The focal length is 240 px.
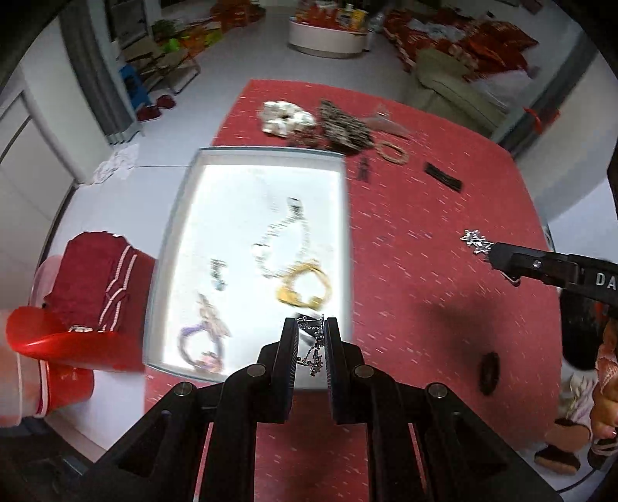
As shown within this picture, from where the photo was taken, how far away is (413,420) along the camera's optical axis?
0.06m

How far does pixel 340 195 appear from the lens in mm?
311

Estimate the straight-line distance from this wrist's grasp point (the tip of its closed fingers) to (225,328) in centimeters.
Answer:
14.7

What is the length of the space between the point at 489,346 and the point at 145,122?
1942 mm

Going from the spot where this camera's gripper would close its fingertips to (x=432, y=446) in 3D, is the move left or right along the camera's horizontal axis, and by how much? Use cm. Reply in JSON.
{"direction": "right", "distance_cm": 3.5}

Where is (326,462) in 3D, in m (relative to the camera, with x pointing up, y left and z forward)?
(-0.223, -0.017, 0.199)

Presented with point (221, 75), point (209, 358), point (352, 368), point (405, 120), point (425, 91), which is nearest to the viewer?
point (352, 368)

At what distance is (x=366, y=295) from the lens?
0.899ft

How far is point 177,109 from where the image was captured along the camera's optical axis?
3.803 ft

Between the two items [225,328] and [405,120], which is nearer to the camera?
[225,328]

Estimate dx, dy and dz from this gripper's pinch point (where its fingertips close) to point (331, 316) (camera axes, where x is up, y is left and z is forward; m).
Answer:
(-0.023, -0.023, 0.128)

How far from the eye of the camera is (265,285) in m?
0.26

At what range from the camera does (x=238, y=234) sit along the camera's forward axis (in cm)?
27.9

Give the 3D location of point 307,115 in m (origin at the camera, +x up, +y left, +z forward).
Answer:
(0.249, 0.007, 0.345)

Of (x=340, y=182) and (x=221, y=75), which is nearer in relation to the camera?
(x=340, y=182)

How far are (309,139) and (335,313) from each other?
0.28m

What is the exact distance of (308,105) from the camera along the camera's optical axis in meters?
0.40

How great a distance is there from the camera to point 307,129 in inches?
13.75

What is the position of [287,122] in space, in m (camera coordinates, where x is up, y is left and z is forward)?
(0.229, 0.039, 0.338)

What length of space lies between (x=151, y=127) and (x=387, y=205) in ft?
5.17

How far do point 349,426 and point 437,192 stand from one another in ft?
1.23

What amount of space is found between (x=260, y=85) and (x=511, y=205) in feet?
2.07

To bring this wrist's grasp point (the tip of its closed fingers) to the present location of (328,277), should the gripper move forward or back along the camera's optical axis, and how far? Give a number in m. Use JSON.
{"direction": "forward", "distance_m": 0.142}

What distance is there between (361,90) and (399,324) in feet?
5.99

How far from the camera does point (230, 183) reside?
0.30m

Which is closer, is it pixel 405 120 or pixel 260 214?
pixel 260 214

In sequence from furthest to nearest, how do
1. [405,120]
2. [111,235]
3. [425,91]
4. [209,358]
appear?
1. [425,91]
2. [111,235]
3. [405,120]
4. [209,358]
